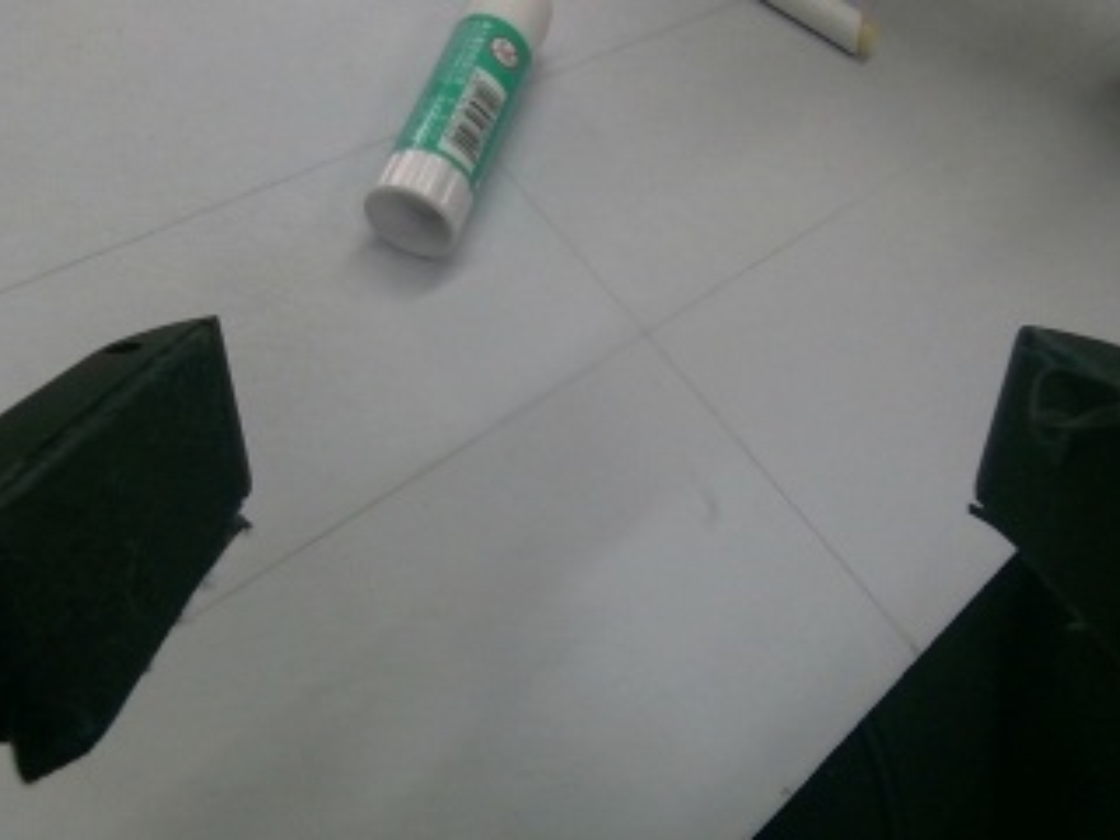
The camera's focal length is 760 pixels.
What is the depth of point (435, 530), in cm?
17.6
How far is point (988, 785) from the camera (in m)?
0.18
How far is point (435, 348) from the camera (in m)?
0.20
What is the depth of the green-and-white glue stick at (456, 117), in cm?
20.0
